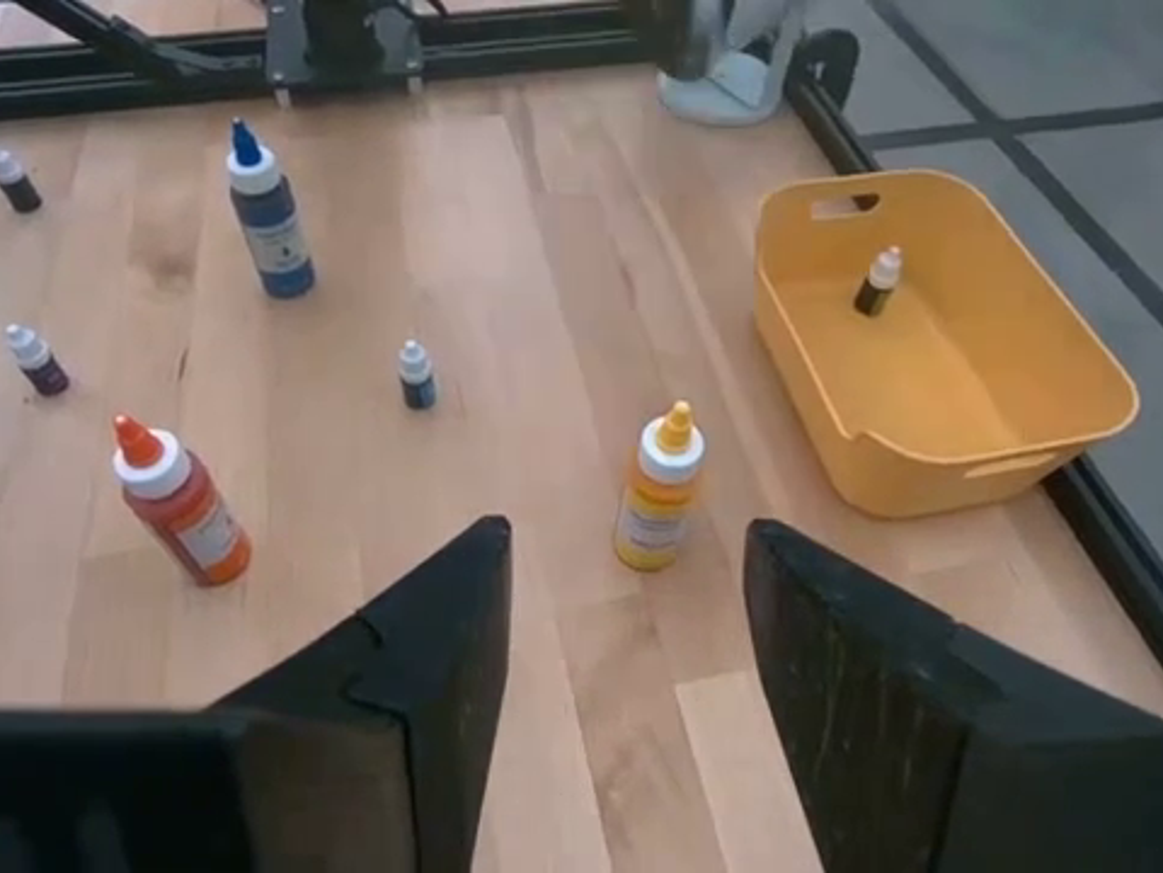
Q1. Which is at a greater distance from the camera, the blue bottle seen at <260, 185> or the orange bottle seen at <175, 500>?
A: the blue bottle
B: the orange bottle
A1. A: the blue bottle

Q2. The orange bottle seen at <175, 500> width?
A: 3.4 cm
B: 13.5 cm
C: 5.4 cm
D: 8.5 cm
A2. A: 3.4 cm

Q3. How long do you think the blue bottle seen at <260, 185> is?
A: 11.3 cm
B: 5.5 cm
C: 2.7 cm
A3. A: 11.3 cm

